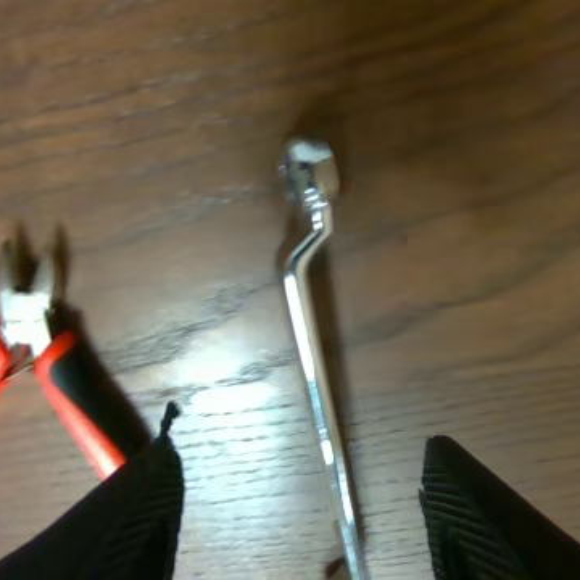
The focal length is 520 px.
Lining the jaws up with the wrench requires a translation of 0.002 m to the right and 0.042 m up.
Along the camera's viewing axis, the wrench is 0.132 m out.
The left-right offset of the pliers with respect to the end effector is 0.079 m to the left.
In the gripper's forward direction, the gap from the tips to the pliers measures 0.057 m.
